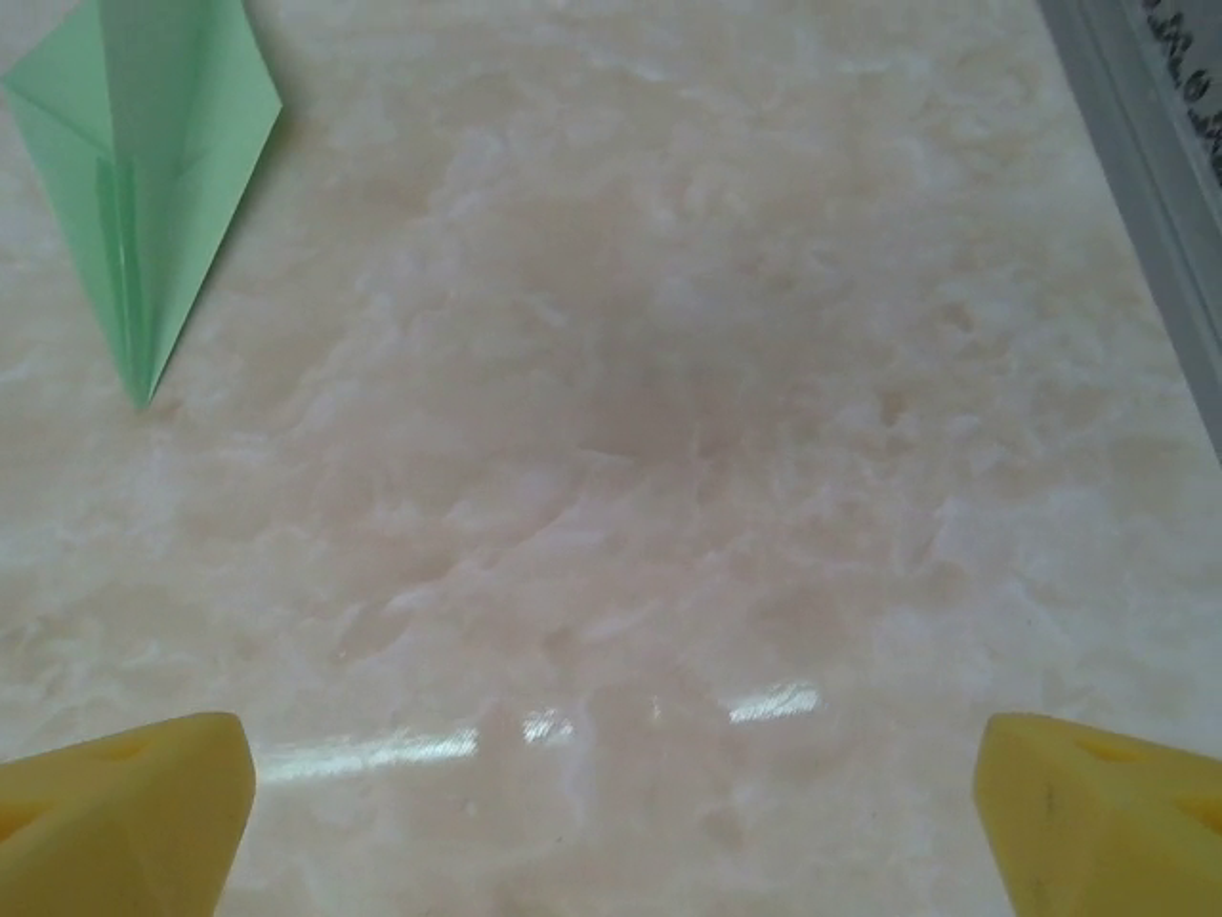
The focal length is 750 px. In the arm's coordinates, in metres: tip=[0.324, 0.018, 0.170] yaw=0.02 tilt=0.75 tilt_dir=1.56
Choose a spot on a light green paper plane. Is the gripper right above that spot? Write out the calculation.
Light green paper plane: pixel (146, 104)
Going straight down, the gripper lands at: (596, 720)
Gap right in the image ≈ -0.178 m
Gap up in the image ≈ 0.230 m
Image right, in the arm's axes = (cos(yaw), sin(yaw)) = (cos(0.02), sin(0.02)) = (1.000, 0.020)
Image up, in the arm's axes = (-sin(yaw), cos(yaw)) = (-0.020, 1.000)
Move = gap right × image right + gap up × image up = -0.178 × (1.000, 0.020) + 0.230 × (-0.020, 1.000) = (-0.183, 0.226) m
Target = tip + move = (0.324, 0.018) + (-0.183, 0.226) = (0.141, 0.244) m
Distance to move = √((-0.183)² + 0.226²) = 0.291 m
Lined up (within 0.02 m)? 0.291 ≥ 0.02, so no
